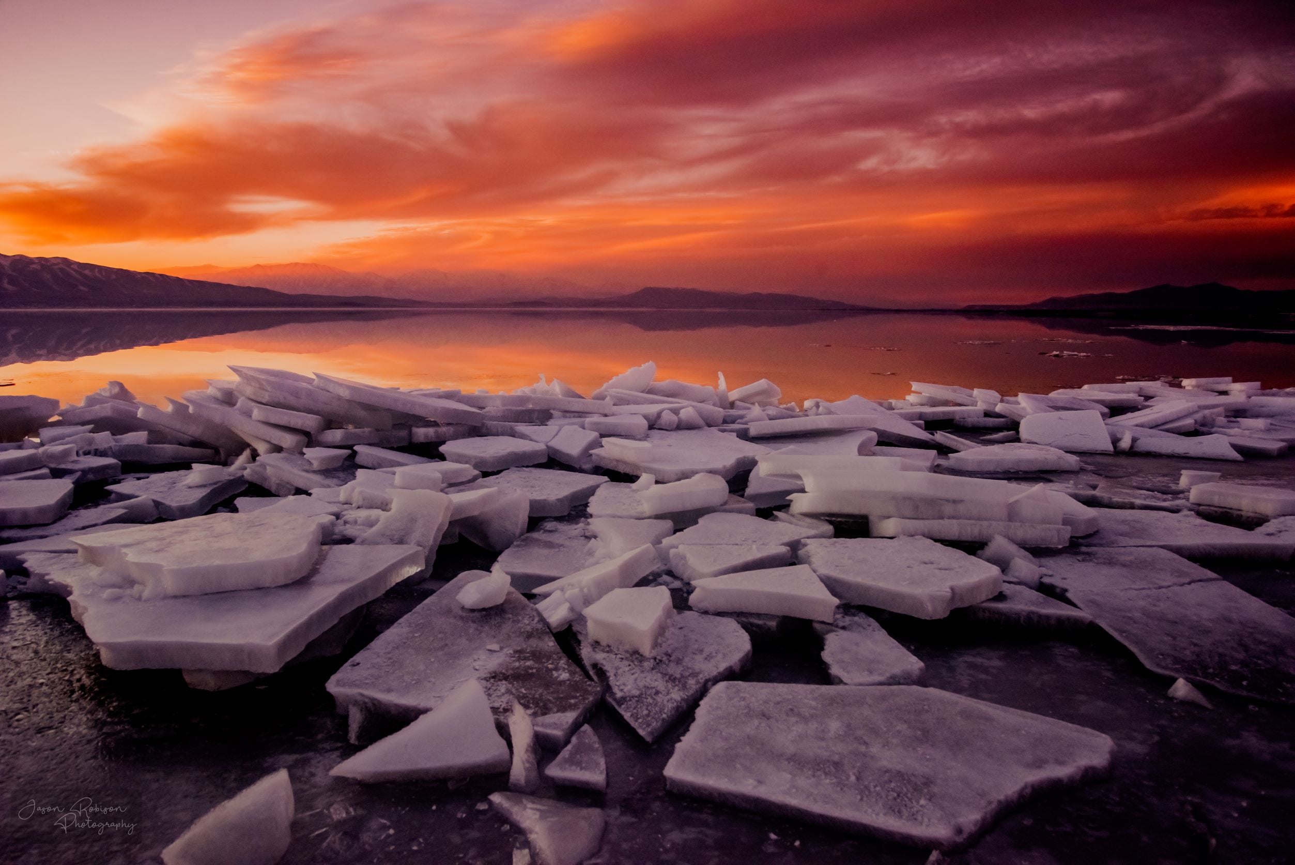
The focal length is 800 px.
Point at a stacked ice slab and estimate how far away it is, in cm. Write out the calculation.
Location: (929, 501)
Opposite edges: (763, 475), (1094, 527)
Span in pixels = sqrt((1094 - 763)^2 + (527 - 475)^2) = 335 px
True span: about 136.2 cm
Depth = focal length * true span / span in pixels = 800 * 136.2 / 335 = 325.3 cm
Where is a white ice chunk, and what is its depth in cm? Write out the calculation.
Location: (210, 553)
Opposite edges: (83, 558), (319, 545)
Span in pixels = sqrt((319 - 83)^2 + (558 - 545)^2) = 236 px
True span: about 75.3 cm
Depth = focal length * true span / span in pixels = 800 * 75.3 / 236 = 255.3 cm
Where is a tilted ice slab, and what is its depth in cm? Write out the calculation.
Location: (878, 756)
Opposite edges: (676, 748), (1107, 764)
Span in pixels = sqrt((1107 - 676)^2 + (764 - 748)^2) = 431 px
True span: about 103.2 cm
Depth = focal length * true span / span in pixels = 800 * 103.2 / 431 = 191.6 cm
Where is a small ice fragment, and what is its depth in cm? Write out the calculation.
Location: (436, 743)
Opposite edges: (329, 773), (494, 725)
Span in pixels = sqrt((494 - 329)^2 + (773 - 725)^2) = 172 px
True span: about 41.3 cm
Depth = focal length * true span / span in pixels = 800 * 41.3 / 172 = 192.1 cm
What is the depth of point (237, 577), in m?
2.420
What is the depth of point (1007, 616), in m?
2.641
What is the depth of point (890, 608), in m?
2.627
